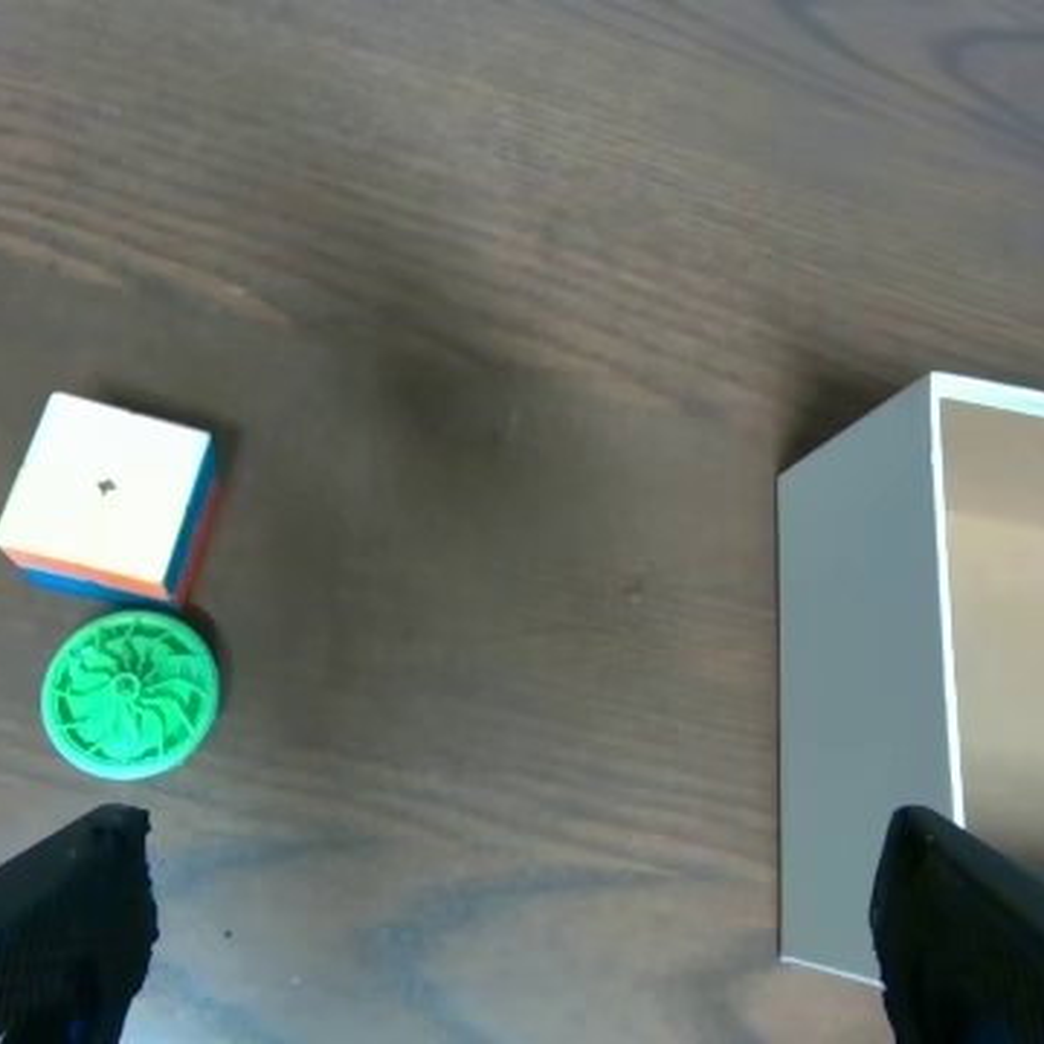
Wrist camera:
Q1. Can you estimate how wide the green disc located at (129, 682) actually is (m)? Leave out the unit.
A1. 0.051

